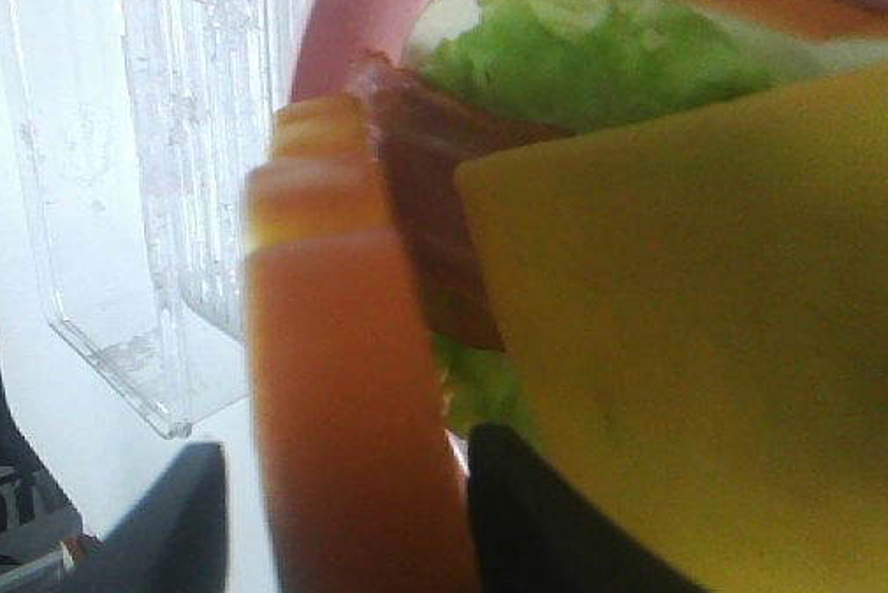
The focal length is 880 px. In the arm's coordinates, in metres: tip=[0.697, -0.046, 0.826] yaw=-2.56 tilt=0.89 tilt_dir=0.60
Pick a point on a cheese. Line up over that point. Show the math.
Cheese: at (667, 335)
Going straight down, the gripper lands at: (594, 365)
Offset right in the image ≈ 0.013 m
Offset up in the image ≈ 0.011 m
Image right, in the arm's axes = (cos(yaw), sin(yaw)) = (cos(-2.56), sin(-2.56)) = (-0.836, -0.549)
Image up, in the arm's axes = (-sin(yaw), cos(yaw)) = (0.549, -0.836)
Move = offset right × image right + offset up × image up = 0.013 × (-0.836, -0.549) + 0.011 × (0.549, -0.836) = (-0.005, -0.016) m
Goal = tip + move = (0.697, -0.046) + (-0.005, -0.016) = (0.692, -0.062) m
Distance to move = √((-0.005)² + (-0.016)²) = 0.017 m
Lined up before the move (within 0.02 m)? 0.017 < 0.02, so yes
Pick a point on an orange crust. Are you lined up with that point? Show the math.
Orange crust: at (359, 512)
Going straight down, the gripper lands at: (594, 365)
Offset right in the image ≈ 0.018 m (measured in the arm's xy plane; from this camera angle, the point appears left of the landing spot)
Offset up in the image ≈ 0.012 m (measured in the arm's xy plane; from this camera angle, the point appears below the landing spot)
Image right, in the arm's axes = (cos(yaw), sin(yaw)) = (cos(-2.56), sin(-2.56)) = (-0.836, -0.549)
Image up, in the arm's axes = (-sin(yaw), cos(yaw)) = (0.549, -0.836)
Move = offset right × image right + offset up × image up = 0.018 × (-0.836, -0.549) + 0.012 × (0.549, -0.836) = (-0.008, -0.020) m
Goal = tip + move = (0.697, -0.046) + (-0.008, -0.020) = (0.689, -0.066) m
Distance to move = √((-0.008)² + (-0.020)²) = 0.022 m
Lined up (within 0.02 m)? 0.022 ≥ 0.02, so no
